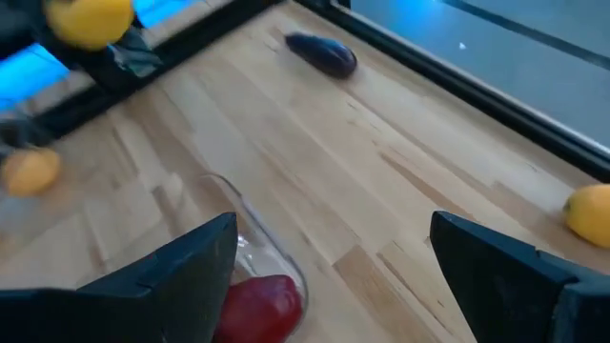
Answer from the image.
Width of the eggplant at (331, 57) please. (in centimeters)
4.5 centimeters.

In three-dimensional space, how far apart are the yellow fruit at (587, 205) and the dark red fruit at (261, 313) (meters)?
0.310 meters.

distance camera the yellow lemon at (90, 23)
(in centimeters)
24.8 centimeters.

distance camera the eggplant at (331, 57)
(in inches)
18.3 inches.

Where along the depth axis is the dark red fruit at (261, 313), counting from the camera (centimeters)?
26.2 centimeters.

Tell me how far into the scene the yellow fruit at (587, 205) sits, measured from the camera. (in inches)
11.1 inches.

